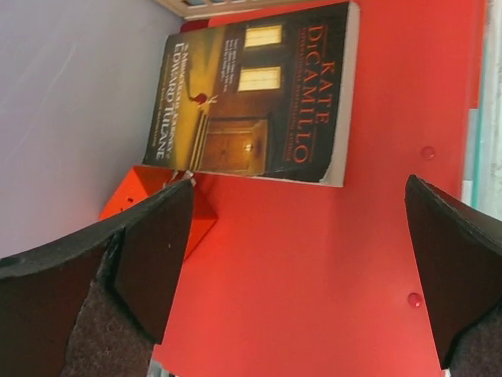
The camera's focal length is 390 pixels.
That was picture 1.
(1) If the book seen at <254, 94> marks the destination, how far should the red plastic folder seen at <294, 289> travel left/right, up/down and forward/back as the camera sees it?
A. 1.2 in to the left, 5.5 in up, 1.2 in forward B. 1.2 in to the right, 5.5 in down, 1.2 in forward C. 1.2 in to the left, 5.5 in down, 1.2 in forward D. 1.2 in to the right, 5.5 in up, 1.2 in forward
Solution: A.
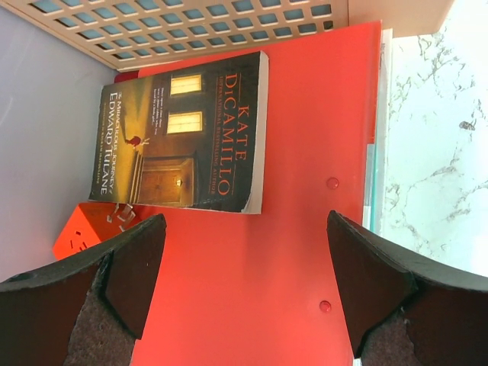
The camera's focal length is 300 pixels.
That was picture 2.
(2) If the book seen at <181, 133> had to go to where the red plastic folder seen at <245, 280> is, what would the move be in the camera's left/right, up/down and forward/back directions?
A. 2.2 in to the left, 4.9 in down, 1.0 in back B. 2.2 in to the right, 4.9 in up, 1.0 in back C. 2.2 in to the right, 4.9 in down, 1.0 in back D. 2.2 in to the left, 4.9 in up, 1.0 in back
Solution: C.
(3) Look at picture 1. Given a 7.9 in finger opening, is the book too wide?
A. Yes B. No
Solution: B.
